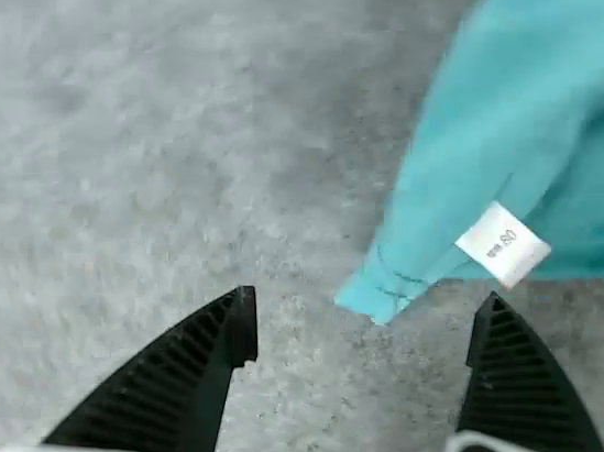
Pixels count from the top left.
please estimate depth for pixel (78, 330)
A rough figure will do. It's 17 centimetres away.
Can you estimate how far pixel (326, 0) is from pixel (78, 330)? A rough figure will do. Looks like 13 centimetres.
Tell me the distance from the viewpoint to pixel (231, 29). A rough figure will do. About 14 centimetres.
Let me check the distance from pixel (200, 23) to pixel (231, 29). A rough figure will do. ~1 centimetre
